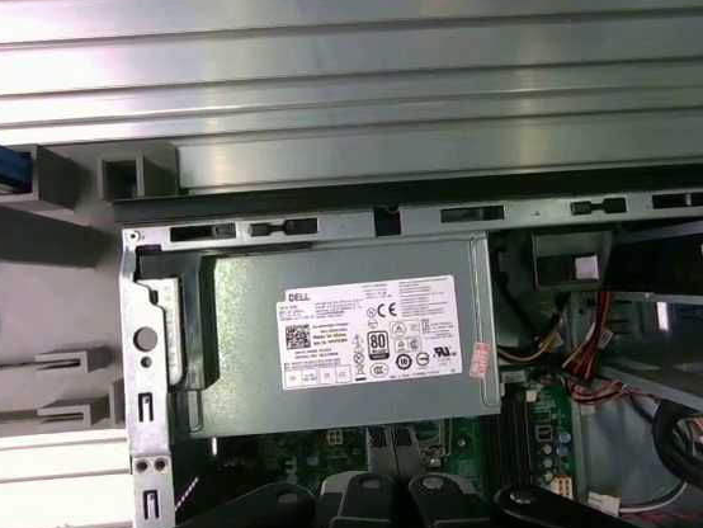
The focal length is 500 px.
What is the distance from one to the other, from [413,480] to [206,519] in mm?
48

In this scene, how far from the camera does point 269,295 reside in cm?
21.5

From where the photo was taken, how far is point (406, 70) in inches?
14.98

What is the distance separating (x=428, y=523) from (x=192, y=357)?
135 millimetres

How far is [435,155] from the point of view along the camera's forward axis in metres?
0.378

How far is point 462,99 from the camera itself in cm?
38.0

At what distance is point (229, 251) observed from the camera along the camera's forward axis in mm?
212

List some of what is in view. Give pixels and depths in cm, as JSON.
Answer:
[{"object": "holder", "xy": [39, 188], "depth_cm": 33.0}]

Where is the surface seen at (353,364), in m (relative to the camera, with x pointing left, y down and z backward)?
(-0.001, 0.043, -0.215)

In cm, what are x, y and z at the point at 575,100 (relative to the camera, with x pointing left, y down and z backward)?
(-17.3, -12.6, -38.2)

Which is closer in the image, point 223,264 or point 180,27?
point 223,264

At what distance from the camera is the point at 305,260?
21.5cm

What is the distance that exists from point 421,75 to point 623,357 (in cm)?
25.2

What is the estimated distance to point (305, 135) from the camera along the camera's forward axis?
0.377 metres

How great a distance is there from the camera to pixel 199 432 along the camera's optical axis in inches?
8.36

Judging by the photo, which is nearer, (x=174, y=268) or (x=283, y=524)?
(x=283, y=524)

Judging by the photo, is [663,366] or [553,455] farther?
[553,455]

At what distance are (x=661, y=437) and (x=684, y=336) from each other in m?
0.086
